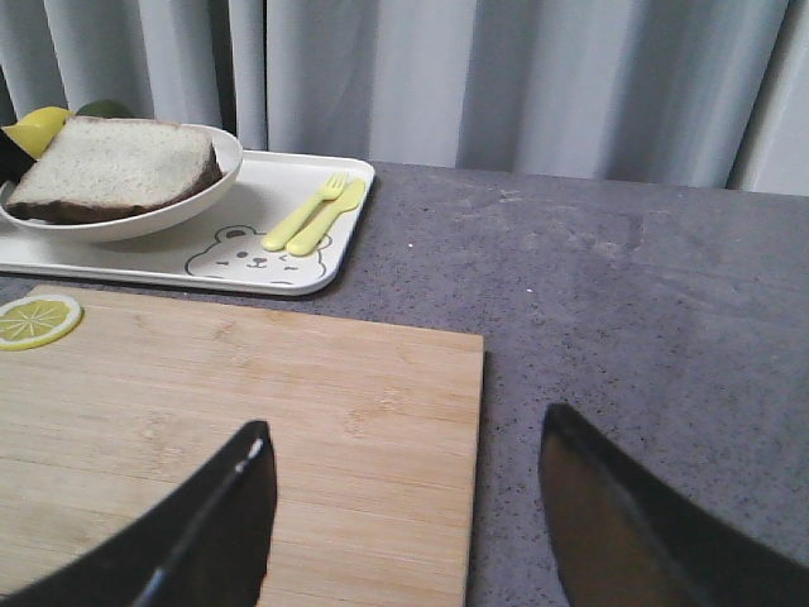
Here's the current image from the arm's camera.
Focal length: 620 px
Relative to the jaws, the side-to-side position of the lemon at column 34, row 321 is 24.5 cm left.
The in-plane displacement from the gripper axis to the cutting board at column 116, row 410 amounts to 16.5 cm left and 11.7 cm down.
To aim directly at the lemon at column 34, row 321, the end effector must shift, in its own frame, down.
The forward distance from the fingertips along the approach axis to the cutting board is 20.8 cm.
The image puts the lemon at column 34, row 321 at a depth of 41.3 cm.
